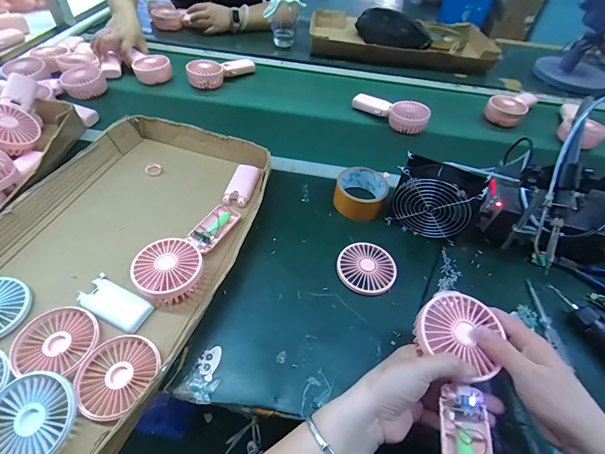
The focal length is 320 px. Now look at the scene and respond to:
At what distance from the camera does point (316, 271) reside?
1.579ft

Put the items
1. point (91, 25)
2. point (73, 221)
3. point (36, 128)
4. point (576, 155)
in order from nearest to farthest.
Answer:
point (73, 221), point (36, 128), point (576, 155), point (91, 25)

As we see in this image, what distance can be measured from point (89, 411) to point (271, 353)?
0.201 m

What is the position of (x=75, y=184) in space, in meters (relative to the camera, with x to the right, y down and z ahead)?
(-0.378, -0.070, 0.533)

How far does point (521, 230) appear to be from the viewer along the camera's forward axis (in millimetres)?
488

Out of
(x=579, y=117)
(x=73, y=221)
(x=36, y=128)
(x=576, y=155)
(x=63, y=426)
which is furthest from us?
(x=576, y=155)

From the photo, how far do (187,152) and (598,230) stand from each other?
68.7cm

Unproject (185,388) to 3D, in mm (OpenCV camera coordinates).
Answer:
(-135, 187, 369)

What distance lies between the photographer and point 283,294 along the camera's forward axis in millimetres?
455

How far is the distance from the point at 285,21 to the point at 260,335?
34.79 inches

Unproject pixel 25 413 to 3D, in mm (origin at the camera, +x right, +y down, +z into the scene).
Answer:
(-284, 192, 328)

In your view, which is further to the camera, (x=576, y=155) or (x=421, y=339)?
(x=576, y=155)

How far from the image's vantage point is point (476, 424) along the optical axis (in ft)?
1.013

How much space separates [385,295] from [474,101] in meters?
0.676

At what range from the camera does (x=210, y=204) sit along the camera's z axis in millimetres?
533

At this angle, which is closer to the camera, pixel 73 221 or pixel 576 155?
pixel 73 221

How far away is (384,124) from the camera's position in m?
0.739

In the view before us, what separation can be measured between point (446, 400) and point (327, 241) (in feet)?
0.889

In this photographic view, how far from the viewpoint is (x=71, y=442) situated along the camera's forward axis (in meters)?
0.327

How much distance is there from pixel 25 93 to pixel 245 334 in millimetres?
601

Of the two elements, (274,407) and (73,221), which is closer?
(274,407)

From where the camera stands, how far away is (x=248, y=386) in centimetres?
37.6

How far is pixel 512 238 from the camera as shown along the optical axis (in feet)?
1.655
